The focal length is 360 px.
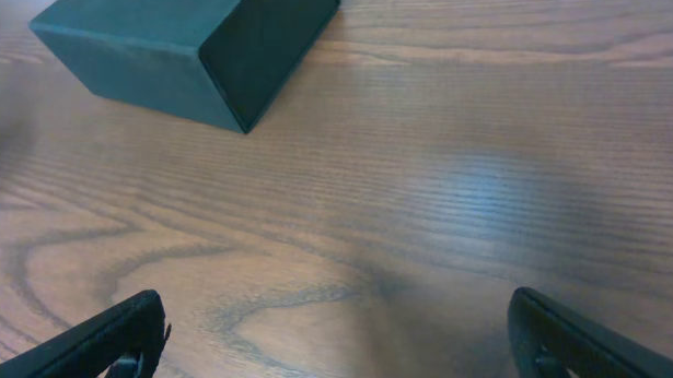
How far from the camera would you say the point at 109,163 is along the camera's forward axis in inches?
11.82

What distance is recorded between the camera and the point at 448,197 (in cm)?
21.7

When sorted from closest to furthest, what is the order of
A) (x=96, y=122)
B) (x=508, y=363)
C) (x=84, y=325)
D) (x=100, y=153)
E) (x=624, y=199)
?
(x=84, y=325) → (x=508, y=363) → (x=624, y=199) → (x=100, y=153) → (x=96, y=122)

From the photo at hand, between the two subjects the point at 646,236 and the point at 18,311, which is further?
the point at 18,311

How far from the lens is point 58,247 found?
0.261 metres

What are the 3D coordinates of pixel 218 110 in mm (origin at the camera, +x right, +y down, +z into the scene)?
(-90, -60, 268)

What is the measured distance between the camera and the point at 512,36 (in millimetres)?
281

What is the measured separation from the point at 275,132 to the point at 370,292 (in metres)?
0.147

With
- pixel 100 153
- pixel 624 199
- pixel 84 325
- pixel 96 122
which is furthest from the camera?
pixel 96 122

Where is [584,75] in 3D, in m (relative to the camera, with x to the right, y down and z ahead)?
(0.171, -0.078, 0.245)

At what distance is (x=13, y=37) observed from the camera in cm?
48.9

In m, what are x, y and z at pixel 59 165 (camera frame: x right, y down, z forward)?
(-0.251, -0.021, 0.314)

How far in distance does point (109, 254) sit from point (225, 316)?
10.9cm

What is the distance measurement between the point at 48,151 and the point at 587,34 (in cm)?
47.1

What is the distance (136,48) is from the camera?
245 mm

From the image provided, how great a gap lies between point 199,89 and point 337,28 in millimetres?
152

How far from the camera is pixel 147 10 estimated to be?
0.847 feet

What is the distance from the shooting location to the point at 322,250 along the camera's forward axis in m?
0.215

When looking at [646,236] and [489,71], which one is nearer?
[646,236]

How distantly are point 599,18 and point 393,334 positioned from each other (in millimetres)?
282

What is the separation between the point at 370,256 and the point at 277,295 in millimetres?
59

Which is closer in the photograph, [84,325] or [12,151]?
[84,325]

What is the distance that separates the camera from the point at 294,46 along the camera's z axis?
308 millimetres
